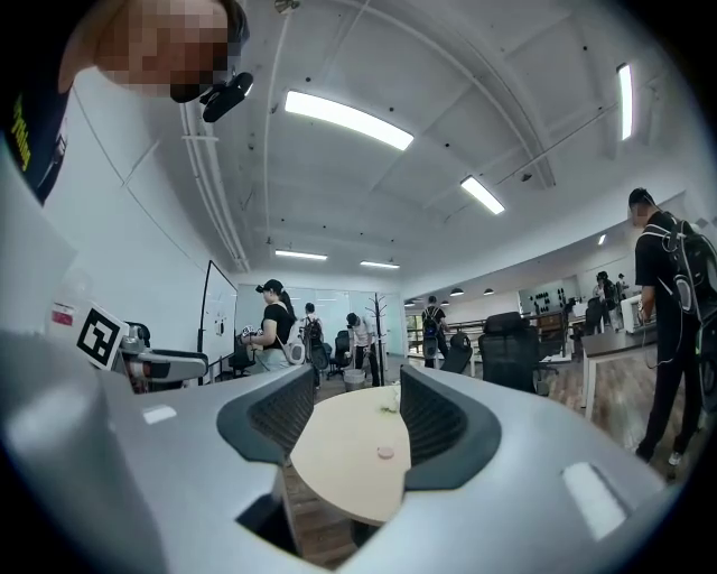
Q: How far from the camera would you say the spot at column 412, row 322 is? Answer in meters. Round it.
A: Approximately 5.86 m.
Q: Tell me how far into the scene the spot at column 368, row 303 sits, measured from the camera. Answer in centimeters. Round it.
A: Approximately 557 cm.
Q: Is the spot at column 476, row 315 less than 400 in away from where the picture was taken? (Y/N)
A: Y.
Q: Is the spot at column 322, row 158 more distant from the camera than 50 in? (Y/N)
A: Y.
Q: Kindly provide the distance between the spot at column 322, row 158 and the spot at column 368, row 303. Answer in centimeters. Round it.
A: Approximately 429 cm.
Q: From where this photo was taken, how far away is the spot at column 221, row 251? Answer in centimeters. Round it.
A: Approximately 314 cm.
